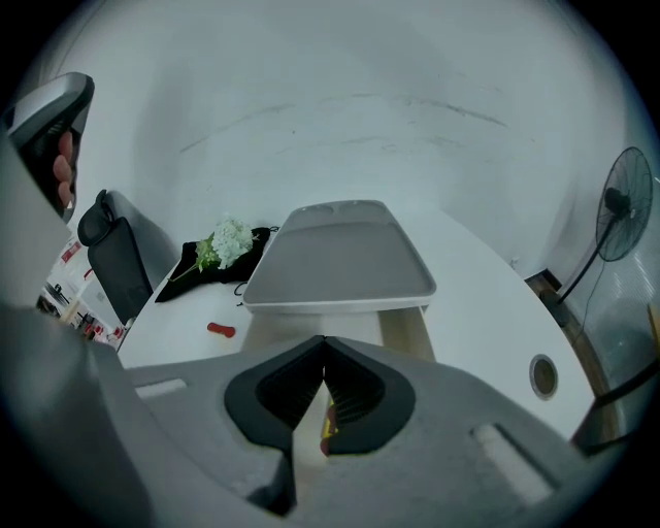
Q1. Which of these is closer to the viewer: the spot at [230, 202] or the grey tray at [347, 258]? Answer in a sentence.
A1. Weighing the spot at [230, 202] against the grey tray at [347, 258] for camera distance, the nearer is the grey tray at [347, 258].

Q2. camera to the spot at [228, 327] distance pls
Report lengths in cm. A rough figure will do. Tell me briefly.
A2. The depth of the spot at [228, 327] is 22 cm.

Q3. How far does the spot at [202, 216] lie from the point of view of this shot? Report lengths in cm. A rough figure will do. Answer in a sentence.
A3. In this image, the depth of the spot at [202, 216] is roughly 40 cm.

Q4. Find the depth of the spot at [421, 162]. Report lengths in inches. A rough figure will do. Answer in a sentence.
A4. The distance from the camera to the spot at [421, 162] is 13 in.

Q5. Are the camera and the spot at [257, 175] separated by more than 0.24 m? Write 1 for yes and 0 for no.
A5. 1

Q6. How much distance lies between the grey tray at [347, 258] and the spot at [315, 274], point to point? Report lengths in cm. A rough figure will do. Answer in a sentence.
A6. The grey tray at [347, 258] and the spot at [315, 274] are 4 cm apart.

